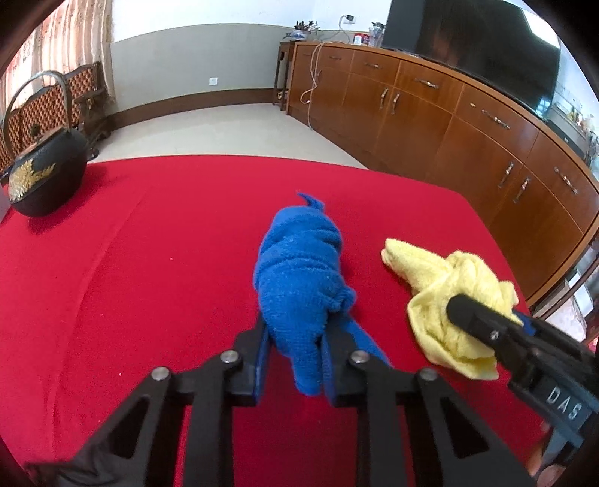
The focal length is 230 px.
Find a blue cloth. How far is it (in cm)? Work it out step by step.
Location: (300, 286)
Opposite edges: (259, 306), (345, 284)
Span in the image = sqrt((345 - 259)^2 + (306 - 284)^2) = 89 px
Actual span ≈ 4.2 cm
Depth = focal length * actual span / span in the image = 230 * 4.2 / 89 = 10.9 cm
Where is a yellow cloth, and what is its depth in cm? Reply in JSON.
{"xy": [435, 278], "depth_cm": 12.8}
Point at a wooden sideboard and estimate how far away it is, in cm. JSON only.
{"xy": [408, 115], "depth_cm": 88.9}
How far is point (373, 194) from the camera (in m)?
0.244
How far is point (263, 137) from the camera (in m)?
1.469
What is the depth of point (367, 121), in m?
1.149
